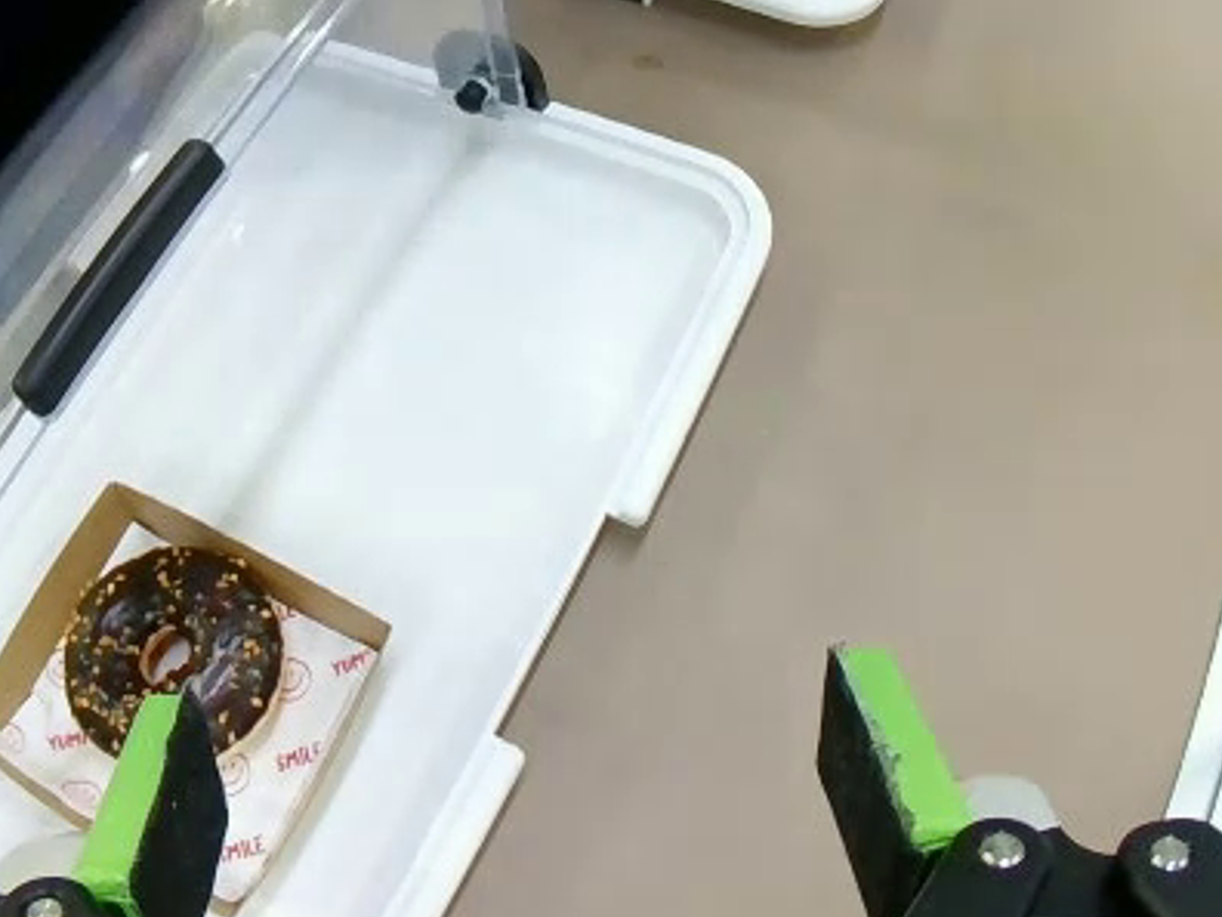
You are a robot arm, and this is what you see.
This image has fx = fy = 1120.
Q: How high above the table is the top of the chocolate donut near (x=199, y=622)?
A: 36 millimetres.
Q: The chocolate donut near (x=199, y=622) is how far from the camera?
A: 425 millimetres.
